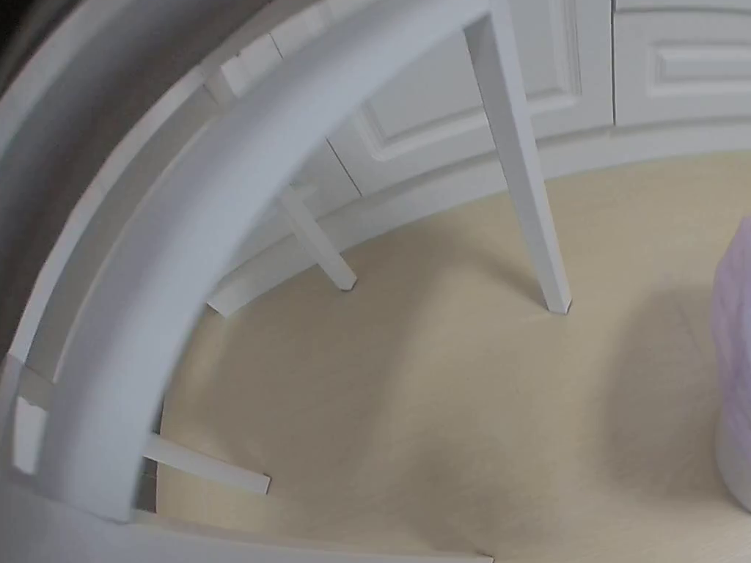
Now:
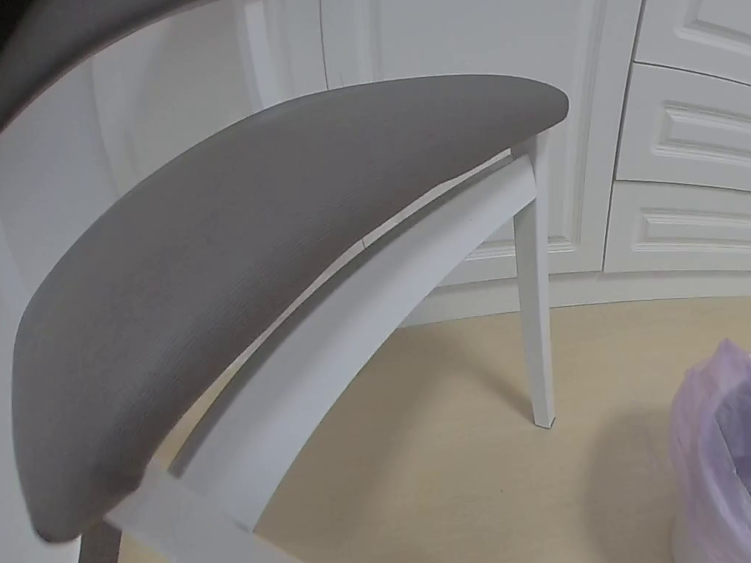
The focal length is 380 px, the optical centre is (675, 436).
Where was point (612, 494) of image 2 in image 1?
[644, 384]
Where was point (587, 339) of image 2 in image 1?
[604, 207]
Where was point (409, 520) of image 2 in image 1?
[419, 437]
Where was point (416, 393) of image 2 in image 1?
[415, 295]
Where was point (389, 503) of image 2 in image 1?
[397, 422]
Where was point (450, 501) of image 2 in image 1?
[461, 410]
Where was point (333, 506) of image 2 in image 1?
[341, 435]
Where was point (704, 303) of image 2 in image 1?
[741, 156]
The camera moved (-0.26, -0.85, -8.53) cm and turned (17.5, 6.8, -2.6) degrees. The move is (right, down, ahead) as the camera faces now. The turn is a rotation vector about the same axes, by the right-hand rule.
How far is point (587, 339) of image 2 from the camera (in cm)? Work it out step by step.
Match in image 1: (604, 207)
Lens distortion: too large to triangulate
Depth by eye ≈ 68.7 cm
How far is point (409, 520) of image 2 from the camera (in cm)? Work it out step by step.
Match in image 1: (419, 437)
Lens distortion: too large to triangulate
Depth by eye ≈ 43.5 cm
